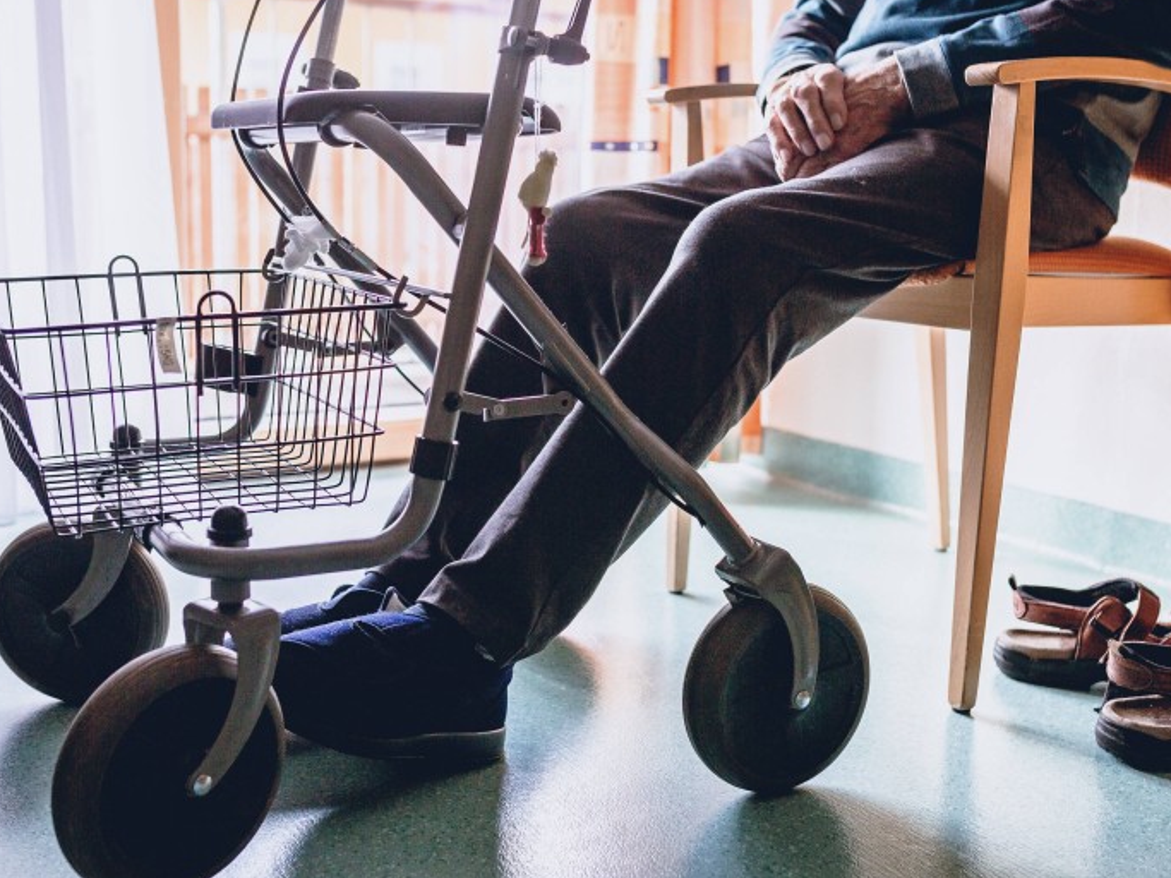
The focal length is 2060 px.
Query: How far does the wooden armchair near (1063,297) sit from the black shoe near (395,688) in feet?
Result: 3.0 ft
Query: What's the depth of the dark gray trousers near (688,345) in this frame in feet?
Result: 6.5 ft
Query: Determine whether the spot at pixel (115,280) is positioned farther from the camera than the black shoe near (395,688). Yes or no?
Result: yes
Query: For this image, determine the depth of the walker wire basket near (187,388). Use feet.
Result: 6.8 ft
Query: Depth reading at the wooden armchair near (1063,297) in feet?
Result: 7.7 ft
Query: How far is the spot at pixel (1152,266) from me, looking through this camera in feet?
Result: 8.1 ft
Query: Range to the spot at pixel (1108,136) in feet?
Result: 7.6 ft
